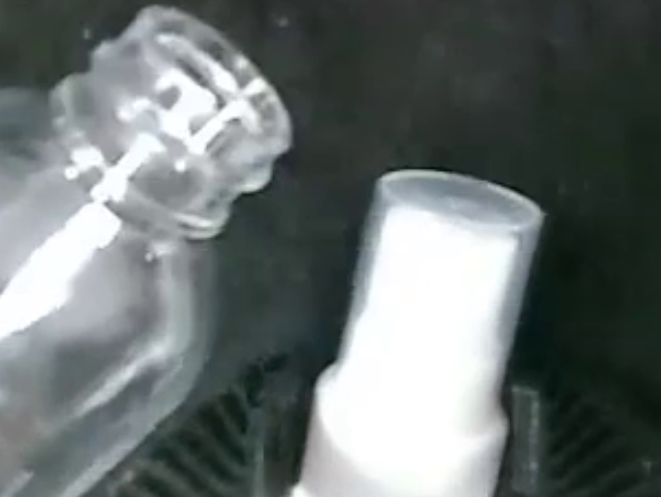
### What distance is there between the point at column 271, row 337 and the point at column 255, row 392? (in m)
0.011m

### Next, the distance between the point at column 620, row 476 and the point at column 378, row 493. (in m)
0.026m

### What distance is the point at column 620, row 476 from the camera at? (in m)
0.102m

